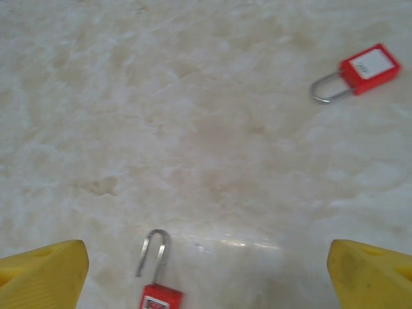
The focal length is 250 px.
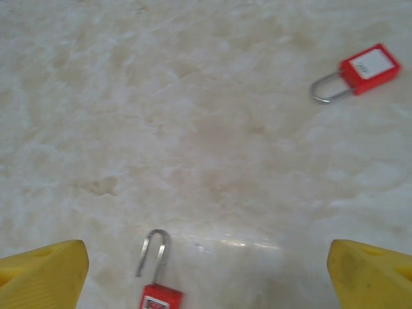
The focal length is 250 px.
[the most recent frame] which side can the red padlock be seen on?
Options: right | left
right
